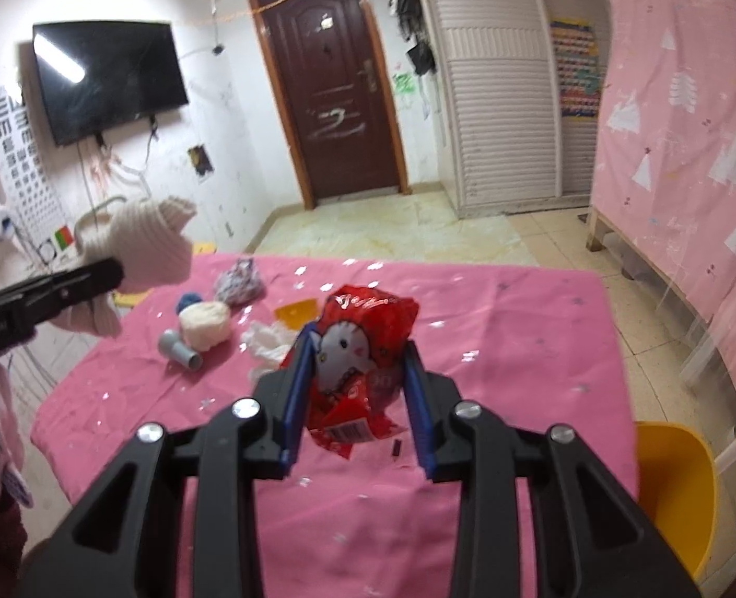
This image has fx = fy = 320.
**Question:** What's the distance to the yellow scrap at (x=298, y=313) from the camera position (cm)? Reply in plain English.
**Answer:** Along the camera's viewing axis, the yellow scrap at (x=298, y=313) is 27.1 centimeters out.

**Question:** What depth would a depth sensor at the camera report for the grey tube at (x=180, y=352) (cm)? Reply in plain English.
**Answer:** The estimated depth of the grey tube at (x=180, y=352) from the camera is 26.4 centimeters.

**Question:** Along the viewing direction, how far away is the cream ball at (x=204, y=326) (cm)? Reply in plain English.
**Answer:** In camera coordinates, the cream ball at (x=204, y=326) has a depth of 27.5 centimeters.

